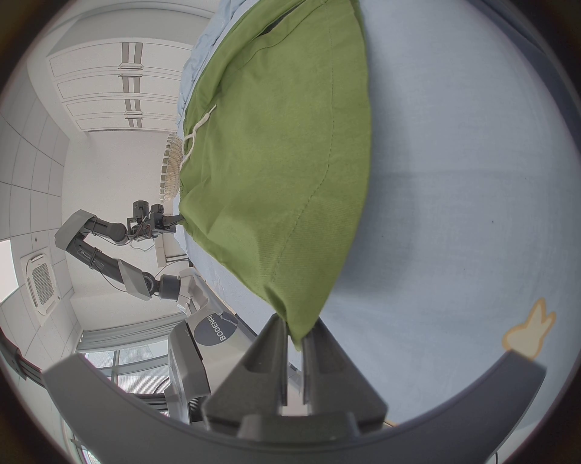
The distance from the camera to pixel (209, 259) comes out to 28 centimeters.
Measured point to point, pixel (244, 137) and pixel (274, 177) are 7 centimeters apart.
The front-to-back separation from pixel (349, 258) back to pixel (244, 137) is 5 centimeters.
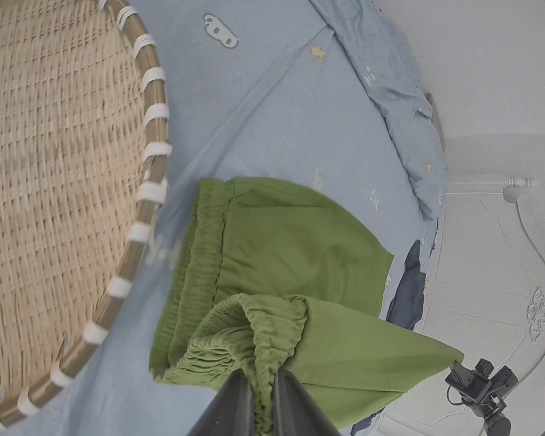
The distance from the camera to pixel (452, 284) comes out to 81 centimeters.
Measured point to point, pixel (428, 399) and pixel (270, 101) are 113 centimeters apart.
The front-to-back separation from pixel (67, 250) back to pixel (270, 101) is 15 centimeters.
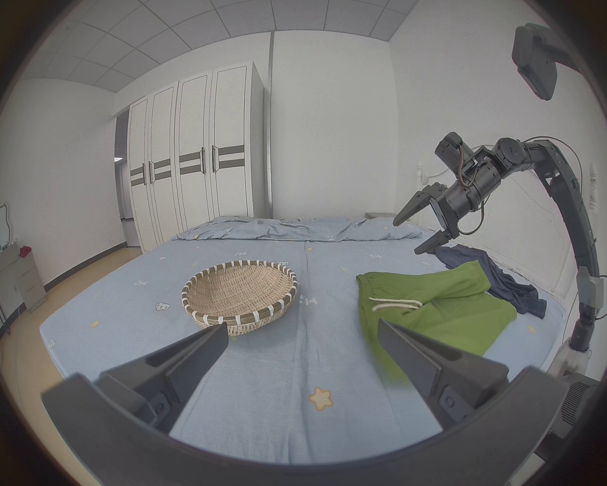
The distance from the camera to pixel (180, 192) comes out to 133 centimeters.
Measured point to point, pixel (188, 289) and pixel (180, 192) are 149 centimeters apart.
The front-to-back separation from pixel (188, 289) back to pixel (325, 112) is 125 centimeters.
